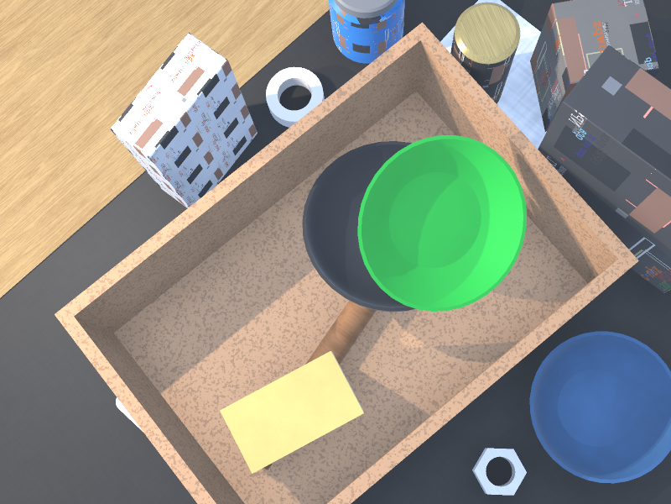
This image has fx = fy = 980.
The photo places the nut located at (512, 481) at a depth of 830 millimeters.
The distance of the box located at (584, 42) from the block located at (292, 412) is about 378 millimeters.
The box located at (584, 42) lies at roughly 793 millimeters from the camera.
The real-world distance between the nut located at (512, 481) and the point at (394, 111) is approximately 350 millimeters.
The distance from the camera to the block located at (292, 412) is 761 millimeters.
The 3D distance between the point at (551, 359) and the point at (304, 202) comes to 263 millimeters.
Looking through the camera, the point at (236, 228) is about 885 millimeters away.
